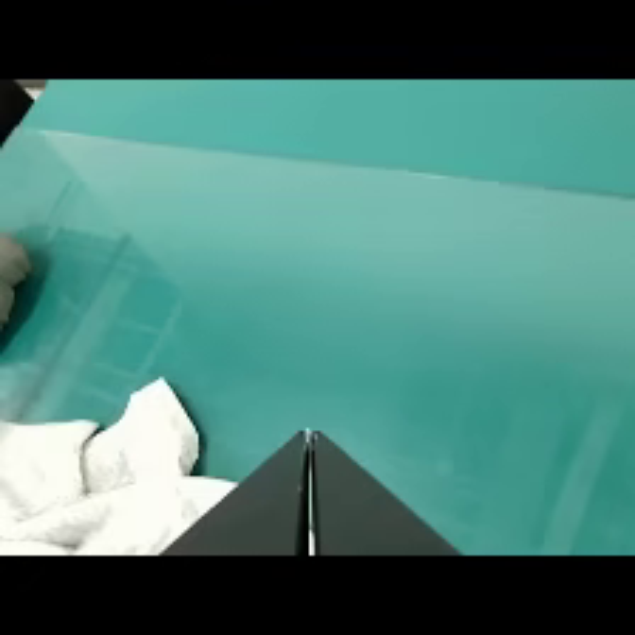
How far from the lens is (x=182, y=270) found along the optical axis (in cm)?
75.6

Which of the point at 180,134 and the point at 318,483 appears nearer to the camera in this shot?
the point at 318,483

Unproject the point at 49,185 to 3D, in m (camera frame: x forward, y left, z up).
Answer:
(0.918, 0.319, 0.236)

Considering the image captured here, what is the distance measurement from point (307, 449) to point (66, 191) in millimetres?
840

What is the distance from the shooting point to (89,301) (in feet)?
2.583

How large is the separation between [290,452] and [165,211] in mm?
707

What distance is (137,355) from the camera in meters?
0.721

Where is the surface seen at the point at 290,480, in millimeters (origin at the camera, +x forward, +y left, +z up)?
(134, -3, -26)

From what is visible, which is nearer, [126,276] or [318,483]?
[318,483]

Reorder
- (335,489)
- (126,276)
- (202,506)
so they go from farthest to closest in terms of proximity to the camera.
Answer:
(126,276) > (202,506) > (335,489)

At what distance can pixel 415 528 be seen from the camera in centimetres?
11.1

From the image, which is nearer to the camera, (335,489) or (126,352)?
(335,489)

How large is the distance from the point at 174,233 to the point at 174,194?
2.56 inches

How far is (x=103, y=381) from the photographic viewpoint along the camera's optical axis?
72.2 cm

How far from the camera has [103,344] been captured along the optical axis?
74.7 centimetres

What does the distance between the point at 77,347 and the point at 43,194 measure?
281 millimetres

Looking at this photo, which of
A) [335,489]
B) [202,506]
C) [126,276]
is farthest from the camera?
[126,276]

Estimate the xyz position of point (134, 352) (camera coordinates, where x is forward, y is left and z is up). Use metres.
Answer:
(0.724, 0.157, 0.000)

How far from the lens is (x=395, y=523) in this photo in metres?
0.113

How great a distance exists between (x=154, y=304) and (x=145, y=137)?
284 mm

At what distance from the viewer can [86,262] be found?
820 mm

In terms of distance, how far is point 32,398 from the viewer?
0.748 metres

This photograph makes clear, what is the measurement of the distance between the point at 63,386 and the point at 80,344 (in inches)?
2.15
